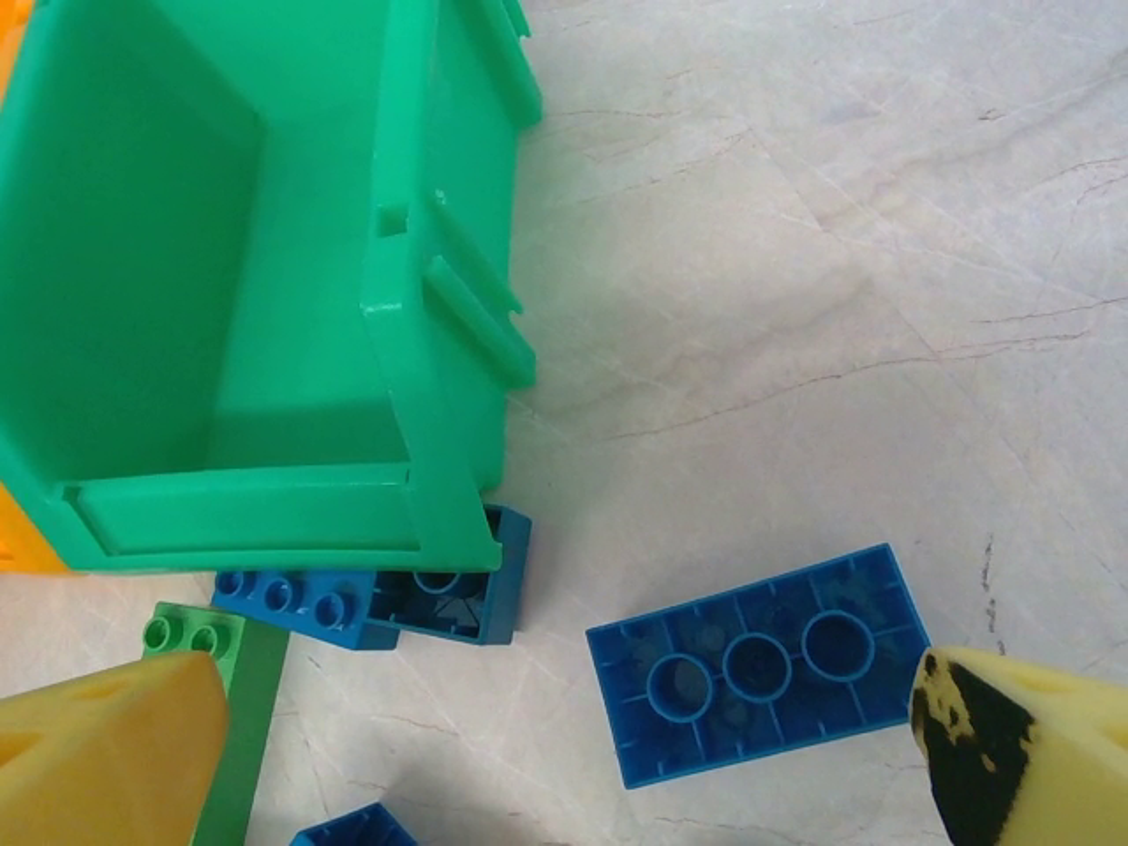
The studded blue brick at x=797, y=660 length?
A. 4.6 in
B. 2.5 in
B. 2.5 in
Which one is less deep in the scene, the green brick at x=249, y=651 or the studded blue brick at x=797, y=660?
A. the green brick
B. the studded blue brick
B. the studded blue brick
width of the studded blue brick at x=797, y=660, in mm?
31 mm
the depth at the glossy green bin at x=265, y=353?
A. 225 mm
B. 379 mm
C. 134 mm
A. 225 mm
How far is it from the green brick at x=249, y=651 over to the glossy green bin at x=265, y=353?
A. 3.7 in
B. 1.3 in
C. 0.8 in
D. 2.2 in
A. 3.7 in
